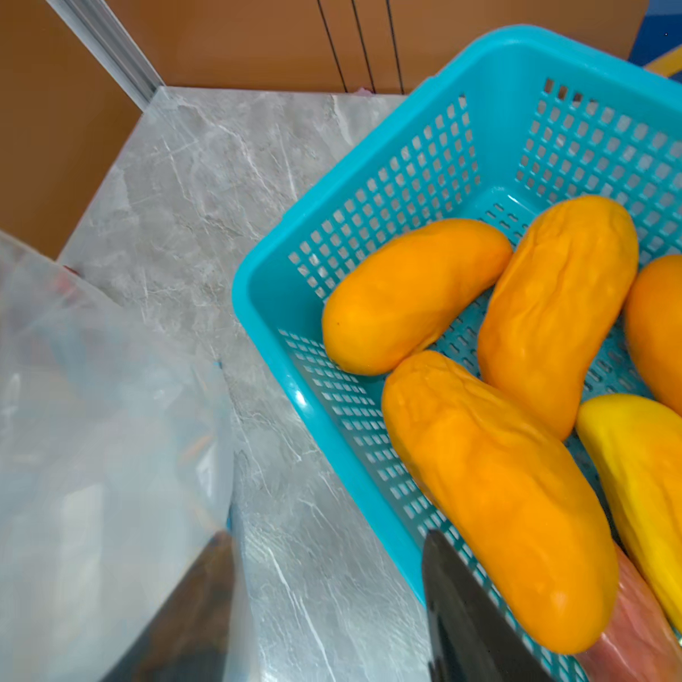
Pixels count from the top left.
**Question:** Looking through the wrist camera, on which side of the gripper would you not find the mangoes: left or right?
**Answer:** Left

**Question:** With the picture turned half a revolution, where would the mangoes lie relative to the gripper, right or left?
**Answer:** Left

